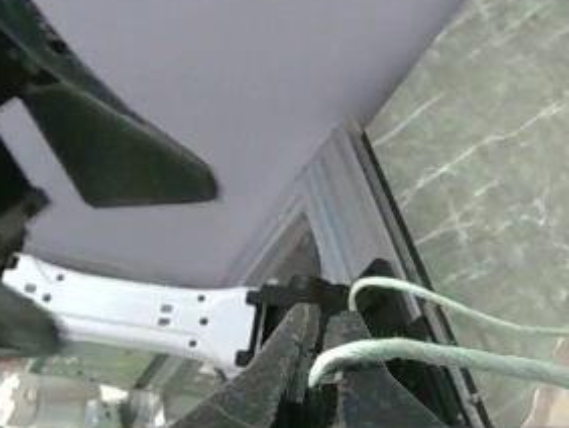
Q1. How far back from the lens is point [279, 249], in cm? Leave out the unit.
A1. 93

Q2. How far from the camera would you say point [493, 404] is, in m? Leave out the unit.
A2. 0.58

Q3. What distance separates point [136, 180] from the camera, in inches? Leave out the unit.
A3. 12

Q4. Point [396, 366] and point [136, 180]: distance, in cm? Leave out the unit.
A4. 40

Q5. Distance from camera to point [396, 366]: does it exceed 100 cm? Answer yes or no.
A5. no

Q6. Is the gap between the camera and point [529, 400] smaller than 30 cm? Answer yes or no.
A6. no

